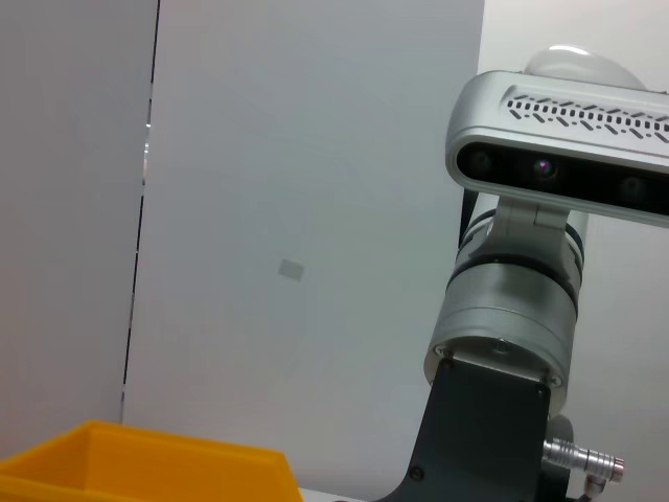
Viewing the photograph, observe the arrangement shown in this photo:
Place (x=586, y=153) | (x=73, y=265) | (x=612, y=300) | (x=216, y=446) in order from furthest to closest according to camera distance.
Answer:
(x=612, y=300)
(x=73, y=265)
(x=216, y=446)
(x=586, y=153)

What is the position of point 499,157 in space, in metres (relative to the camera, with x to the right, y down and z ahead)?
(0.053, -0.030, 0.198)

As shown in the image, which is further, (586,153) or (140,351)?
(140,351)

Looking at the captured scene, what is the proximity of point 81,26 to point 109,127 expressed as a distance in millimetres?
111

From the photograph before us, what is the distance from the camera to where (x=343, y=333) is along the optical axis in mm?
783

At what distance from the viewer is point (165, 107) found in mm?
790

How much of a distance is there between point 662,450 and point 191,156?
6.763 feet

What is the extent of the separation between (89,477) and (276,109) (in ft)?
1.493

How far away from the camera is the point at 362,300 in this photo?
2.554 feet

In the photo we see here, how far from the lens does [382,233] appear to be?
2.536ft

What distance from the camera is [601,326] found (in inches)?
85.36

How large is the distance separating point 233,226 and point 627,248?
1.758m

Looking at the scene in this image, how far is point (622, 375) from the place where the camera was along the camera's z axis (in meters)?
2.178

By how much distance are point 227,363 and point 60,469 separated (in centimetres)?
29.5

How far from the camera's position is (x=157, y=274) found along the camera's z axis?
799 millimetres

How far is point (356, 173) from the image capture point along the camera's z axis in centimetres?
77.3

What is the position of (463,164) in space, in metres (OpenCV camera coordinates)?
(0.044, -0.029, 0.205)

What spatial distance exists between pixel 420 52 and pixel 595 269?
63.95 inches

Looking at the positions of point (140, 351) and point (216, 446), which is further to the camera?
point (140, 351)

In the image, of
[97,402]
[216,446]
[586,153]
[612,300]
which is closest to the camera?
[586,153]

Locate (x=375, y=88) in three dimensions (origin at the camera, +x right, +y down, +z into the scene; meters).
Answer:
(0.058, -0.199, 0.767)

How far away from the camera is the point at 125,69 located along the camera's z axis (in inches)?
28.73

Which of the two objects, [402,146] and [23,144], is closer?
[23,144]
